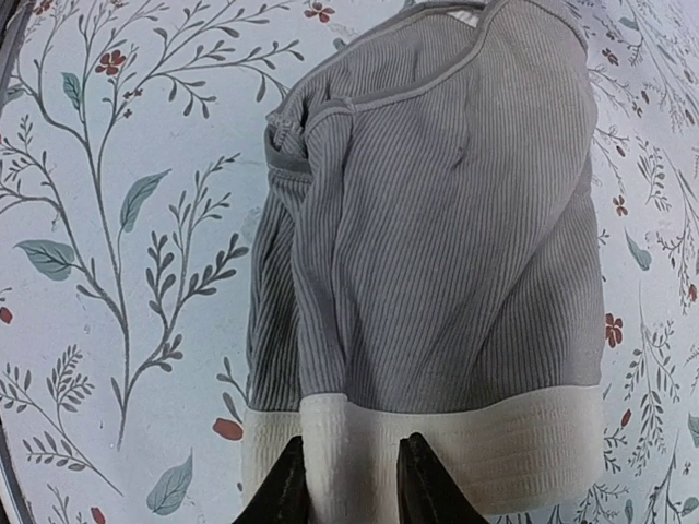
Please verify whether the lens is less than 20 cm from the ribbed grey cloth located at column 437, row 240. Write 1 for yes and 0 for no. 1
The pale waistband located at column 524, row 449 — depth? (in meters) 0.100 m
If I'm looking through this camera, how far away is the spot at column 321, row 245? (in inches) 4.6 in
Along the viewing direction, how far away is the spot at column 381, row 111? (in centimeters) 13.5 cm
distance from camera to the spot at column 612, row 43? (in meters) 0.203 m
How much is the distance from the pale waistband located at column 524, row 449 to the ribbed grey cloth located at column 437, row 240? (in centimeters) 7.6 cm
